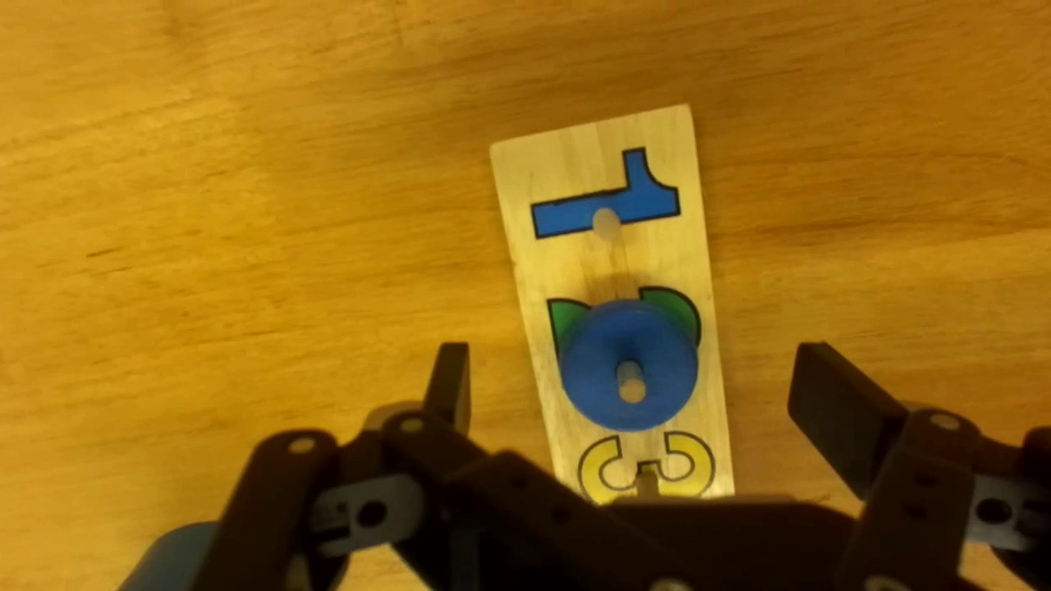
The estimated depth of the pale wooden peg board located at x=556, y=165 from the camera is 0.17 m.
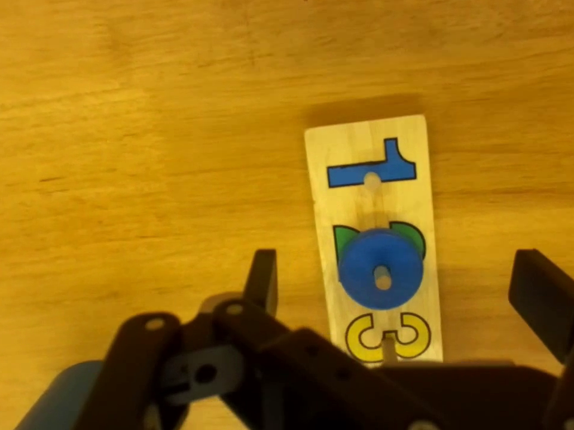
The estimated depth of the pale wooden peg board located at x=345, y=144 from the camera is 0.20 m.
